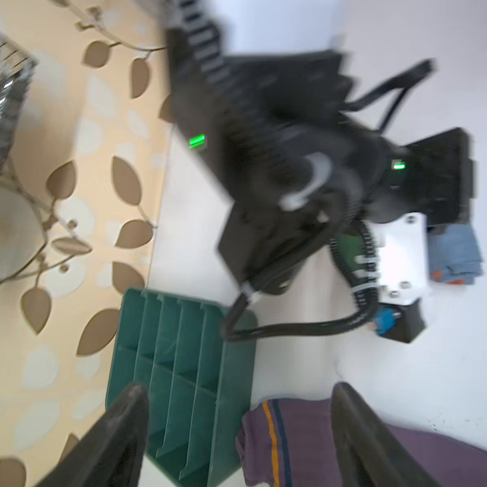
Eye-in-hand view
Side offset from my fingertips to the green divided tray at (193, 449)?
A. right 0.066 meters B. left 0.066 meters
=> B.
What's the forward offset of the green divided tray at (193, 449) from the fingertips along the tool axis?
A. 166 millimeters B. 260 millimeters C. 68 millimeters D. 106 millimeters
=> A.
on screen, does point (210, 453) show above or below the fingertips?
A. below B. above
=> A.
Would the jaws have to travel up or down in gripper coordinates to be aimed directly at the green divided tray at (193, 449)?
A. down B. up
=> A.
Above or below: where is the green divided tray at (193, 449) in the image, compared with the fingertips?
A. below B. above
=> A.
